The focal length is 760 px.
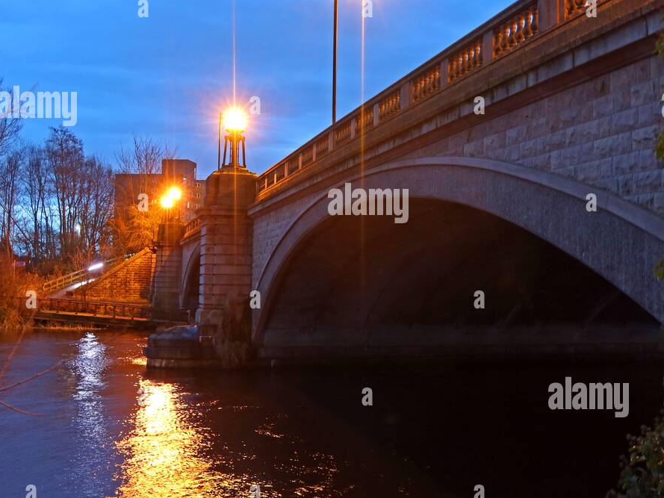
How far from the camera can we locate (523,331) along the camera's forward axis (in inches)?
998

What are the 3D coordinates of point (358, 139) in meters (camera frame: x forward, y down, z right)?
(14.21, -2.06, 0.51)

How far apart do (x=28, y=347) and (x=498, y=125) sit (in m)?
23.3

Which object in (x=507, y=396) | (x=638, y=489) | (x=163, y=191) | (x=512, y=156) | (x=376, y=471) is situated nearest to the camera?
(x=638, y=489)

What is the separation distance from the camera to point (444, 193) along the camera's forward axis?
1082cm

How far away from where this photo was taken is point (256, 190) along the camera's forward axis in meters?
24.7

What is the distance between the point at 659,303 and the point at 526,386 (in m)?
15.7

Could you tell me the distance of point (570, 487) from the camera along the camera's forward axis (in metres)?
11.3

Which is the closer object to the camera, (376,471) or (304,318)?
(376,471)

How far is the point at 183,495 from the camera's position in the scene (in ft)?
34.2

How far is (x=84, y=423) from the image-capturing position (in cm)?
1516

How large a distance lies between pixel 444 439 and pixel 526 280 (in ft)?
26.7

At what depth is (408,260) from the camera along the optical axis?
1998 cm

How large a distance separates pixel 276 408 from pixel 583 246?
36.1 ft

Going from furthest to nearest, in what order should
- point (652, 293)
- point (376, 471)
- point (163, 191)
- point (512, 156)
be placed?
point (163, 191)
point (376, 471)
point (512, 156)
point (652, 293)

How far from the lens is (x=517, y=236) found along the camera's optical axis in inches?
677

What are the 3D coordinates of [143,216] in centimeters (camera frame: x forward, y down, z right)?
(5699, -245, -1398)

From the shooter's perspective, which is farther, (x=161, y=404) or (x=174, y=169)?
(x=174, y=169)

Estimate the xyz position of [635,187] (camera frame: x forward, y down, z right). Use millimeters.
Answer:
(6246, -514, 2543)

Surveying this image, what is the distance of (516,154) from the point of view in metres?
8.57

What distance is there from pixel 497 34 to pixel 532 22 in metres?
0.92

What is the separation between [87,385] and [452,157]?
13.4m

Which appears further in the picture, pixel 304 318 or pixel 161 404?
pixel 304 318
